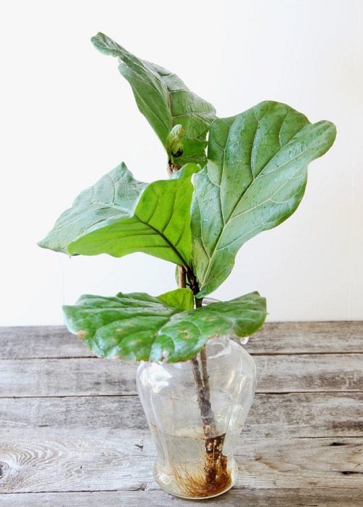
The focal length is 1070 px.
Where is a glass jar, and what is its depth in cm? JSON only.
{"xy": [197, 416], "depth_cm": 133.6}
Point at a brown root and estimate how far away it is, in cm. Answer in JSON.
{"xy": [206, 473], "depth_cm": 136.8}
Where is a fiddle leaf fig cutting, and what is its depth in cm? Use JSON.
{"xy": [187, 213], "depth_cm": 121.0}
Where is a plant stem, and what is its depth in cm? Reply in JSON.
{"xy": [202, 396], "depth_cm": 130.1}
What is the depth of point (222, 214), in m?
1.254
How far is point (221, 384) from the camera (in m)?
1.334
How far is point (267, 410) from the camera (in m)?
1.588
